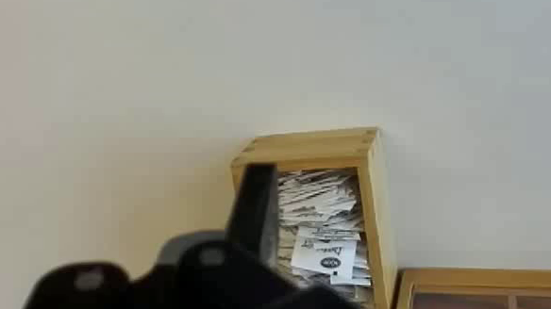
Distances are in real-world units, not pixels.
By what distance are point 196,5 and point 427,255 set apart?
0.789 feet

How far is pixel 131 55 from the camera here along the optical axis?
0.51 metres

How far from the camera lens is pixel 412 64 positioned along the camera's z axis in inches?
17.76

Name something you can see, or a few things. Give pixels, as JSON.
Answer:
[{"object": "clear-lidded STASH tea box", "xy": [538, 281]}]

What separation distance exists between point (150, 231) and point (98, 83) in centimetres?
12.0

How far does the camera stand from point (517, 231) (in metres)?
0.47

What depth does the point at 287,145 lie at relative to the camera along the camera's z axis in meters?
0.47

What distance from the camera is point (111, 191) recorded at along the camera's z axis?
1.797 feet

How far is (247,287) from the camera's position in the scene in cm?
10.9

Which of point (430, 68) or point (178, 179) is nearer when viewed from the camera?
point (430, 68)

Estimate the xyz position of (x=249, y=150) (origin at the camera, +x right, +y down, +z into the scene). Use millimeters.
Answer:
(-17, -3, 474)

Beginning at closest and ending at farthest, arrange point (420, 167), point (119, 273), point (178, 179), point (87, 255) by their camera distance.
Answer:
1. point (119, 273)
2. point (420, 167)
3. point (178, 179)
4. point (87, 255)

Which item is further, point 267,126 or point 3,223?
point 3,223

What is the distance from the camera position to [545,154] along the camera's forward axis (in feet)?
1.46

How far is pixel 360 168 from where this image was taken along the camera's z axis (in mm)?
414

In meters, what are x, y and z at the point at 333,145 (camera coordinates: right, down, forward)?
(0.038, -0.006, 0.443)

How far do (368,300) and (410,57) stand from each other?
0.524 feet

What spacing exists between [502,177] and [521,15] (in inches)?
4.34
